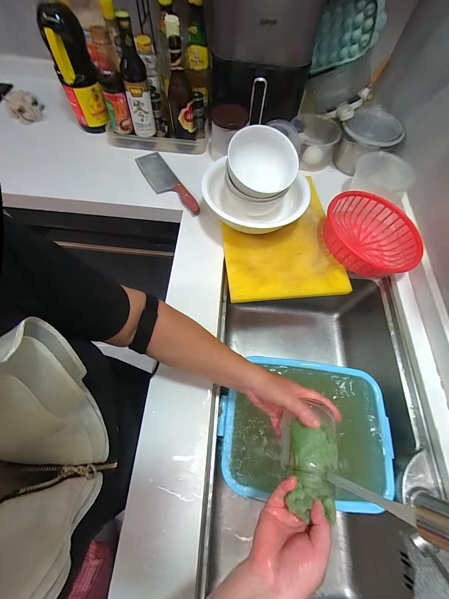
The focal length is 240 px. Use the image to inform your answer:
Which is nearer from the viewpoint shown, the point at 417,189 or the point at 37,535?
the point at 37,535

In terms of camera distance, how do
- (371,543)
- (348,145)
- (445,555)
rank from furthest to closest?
(348,145) → (371,543) → (445,555)

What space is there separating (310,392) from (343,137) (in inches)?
26.89

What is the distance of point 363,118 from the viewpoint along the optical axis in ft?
2.29

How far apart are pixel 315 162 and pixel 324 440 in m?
0.76

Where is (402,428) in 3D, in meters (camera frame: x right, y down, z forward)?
(0.389, 0.283, 0.524)

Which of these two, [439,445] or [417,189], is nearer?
[439,445]

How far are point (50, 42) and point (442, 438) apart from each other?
3.976ft

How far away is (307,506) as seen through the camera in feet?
0.96

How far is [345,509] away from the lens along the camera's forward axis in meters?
0.43

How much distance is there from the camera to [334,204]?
601 millimetres

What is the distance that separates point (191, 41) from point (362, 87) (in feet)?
1.81

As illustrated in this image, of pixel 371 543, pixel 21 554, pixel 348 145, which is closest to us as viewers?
pixel 21 554

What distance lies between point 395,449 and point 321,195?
2.392ft

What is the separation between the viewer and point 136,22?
72.7 cm

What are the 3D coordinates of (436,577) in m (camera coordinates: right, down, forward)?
(0.329, 0.433, 0.369)

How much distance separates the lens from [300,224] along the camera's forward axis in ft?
2.01

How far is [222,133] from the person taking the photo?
666 mm

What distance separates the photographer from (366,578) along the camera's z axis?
504 mm

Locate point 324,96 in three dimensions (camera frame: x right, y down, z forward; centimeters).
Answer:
(33.0, -66.5, 81.1)

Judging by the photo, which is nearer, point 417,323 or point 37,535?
point 37,535

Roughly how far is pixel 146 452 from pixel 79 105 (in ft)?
3.06

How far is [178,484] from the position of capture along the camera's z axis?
0.40 metres
